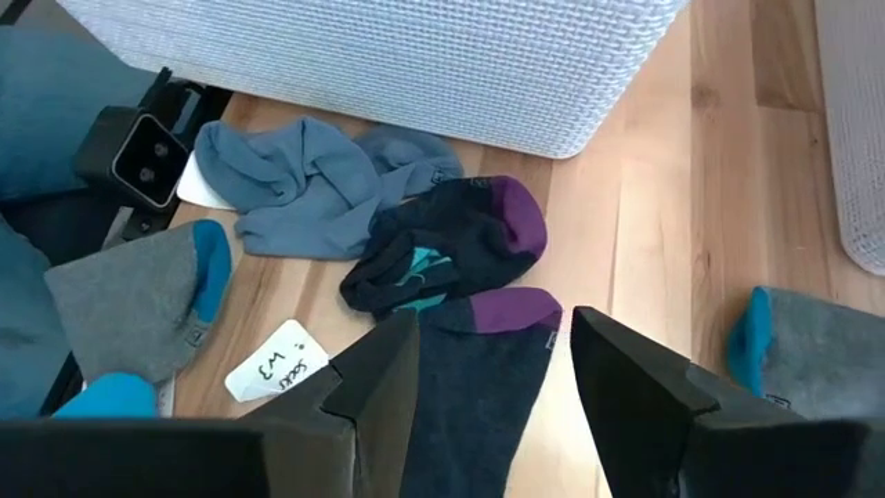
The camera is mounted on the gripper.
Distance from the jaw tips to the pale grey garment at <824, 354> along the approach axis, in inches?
approx. 4.0 inches
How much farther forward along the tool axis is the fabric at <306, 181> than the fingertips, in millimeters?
approx. 174 millimeters
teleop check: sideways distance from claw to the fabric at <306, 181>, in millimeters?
left by 97 millimeters
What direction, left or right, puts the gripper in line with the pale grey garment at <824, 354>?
right
